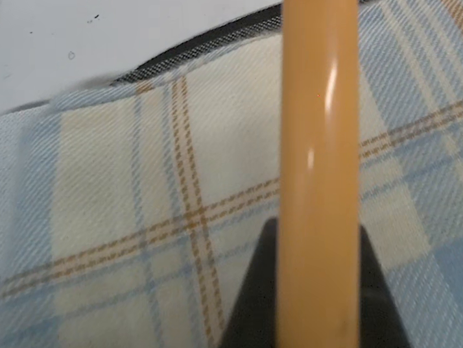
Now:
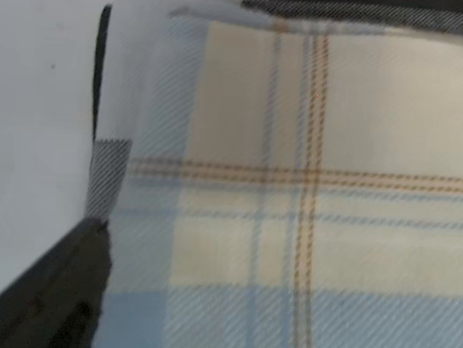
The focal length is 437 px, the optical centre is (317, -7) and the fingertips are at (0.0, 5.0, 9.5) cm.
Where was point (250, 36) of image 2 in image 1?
[108, 110]
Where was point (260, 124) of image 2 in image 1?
[128, 189]
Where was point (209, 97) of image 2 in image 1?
[72, 185]
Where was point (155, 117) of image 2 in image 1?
[17, 230]
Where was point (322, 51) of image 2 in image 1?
[181, 91]
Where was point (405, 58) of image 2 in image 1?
[266, 58]
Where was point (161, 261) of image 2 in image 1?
out of view
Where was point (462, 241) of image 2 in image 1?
[387, 204]
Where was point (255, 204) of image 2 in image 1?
[142, 273]
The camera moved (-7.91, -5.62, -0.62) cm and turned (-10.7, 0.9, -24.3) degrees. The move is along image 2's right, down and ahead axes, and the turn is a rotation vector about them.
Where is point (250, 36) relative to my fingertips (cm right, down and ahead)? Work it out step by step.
In image 1: (108, 110)
Lens distortion: small
With the camera's turn undone = (108, 110) rotated by (10.7, -0.9, 24.3) degrees = (90, -67)
Disparity in x = 90 − 250 = -160 px
Pixels from centre = 90 − 317 = -227 px
Depth = (focal length × move right − pixels from centre × move ahead) / disparity = (437 × (-7.91) − (-227) × (-0.62)) / (-160) = (-3456.67 − 140.74) / (-160) = -3597.41 / (-160) = 22.5 cm
Right of the camera = (x − centre x) × depth / focal length = (250 − 317) × 22.5 / 437 = -3.4 cm
Down from the camera = (y − centre y) × depth / focal length = (36 − (-7)) × 22.5 / 437 = 2.2 cm
Offset = (right, down, depth) − fingertips = (-3.4, 2.2, 22.5) − (0.0, 5.0, 9.5) = (-3.4, -2.8, 13.0) cm
Is that point where the fingertips would close? no
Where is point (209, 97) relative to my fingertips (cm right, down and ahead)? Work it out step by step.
In image 1: (72, 185)
Lens distortion: small
With the camera's turn undone = (72, 185) rotated by (10.7, -0.9, 24.3) degrees = (34, -15)
Disparity in x = 34 − 209 = -175 px
Pixels from centre = 34 − 317 = -283 px
Depth = (focal length × move right − pixels from centre × move ahead) / disparity = (437 × (-7.91) − (-283) × (-0.62)) / (-175) = (-3456.67 − 175.46) / (-175) = -3632.13 / (-175) = 20.8 cm
Right of the camera ≈ -5.1 cm
Down from the camera ≈ 4.6 cm
Offset = (right, down, depth) − fingertips = (-5.1, 4.6, 20.8) − (0.0, 5.0, 9.5) = (-5.1, -0.4, 11.3) cm
Is that point where the fingertips would close? no
